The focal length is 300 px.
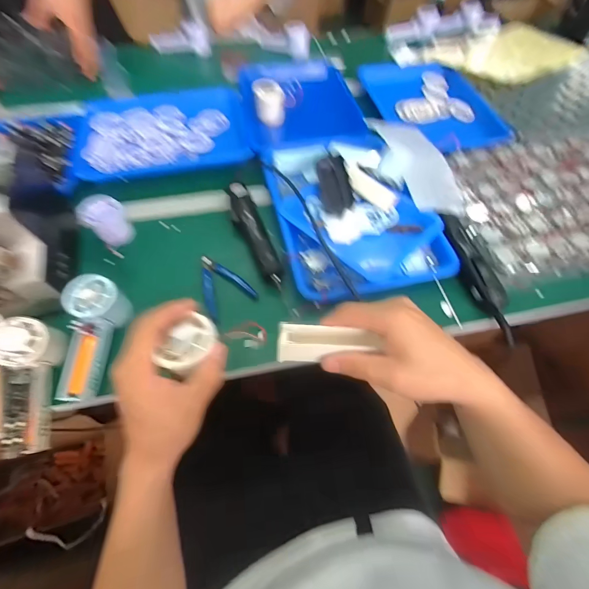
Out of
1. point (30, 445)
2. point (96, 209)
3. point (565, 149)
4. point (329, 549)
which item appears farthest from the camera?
point (565, 149)

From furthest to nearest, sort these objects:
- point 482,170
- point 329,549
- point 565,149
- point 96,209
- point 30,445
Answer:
point 565,149 > point 482,170 > point 96,209 > point 329,549 > point 30,445

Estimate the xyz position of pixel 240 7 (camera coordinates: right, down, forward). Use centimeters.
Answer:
(-15.6, -83.2, 86.7)

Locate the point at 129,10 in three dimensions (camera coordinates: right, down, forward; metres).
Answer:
(-0.635, -1.097, 1.153)

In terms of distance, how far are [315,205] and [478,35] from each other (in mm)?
746

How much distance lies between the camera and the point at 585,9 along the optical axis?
898mm

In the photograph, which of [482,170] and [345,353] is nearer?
[345,353]

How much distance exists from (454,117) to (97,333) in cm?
82.1

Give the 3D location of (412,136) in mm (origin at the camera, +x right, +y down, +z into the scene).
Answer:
(208, -278, 528)

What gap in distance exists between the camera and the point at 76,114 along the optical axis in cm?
64.4

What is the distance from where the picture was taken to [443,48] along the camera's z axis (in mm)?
816

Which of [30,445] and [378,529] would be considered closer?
[30,445]

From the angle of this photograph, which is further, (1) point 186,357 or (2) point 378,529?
(2) point 378,529

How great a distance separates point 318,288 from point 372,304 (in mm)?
167

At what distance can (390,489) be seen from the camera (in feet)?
1.785

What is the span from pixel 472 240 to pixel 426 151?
0.176 metres

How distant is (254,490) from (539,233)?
729mm

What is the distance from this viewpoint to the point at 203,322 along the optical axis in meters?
0.283

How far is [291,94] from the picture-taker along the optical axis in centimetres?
62.3

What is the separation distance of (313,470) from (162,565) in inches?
15.82

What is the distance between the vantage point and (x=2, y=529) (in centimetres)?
86.9

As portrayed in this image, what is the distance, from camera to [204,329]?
28.0 cm

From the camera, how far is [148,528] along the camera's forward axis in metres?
0.276
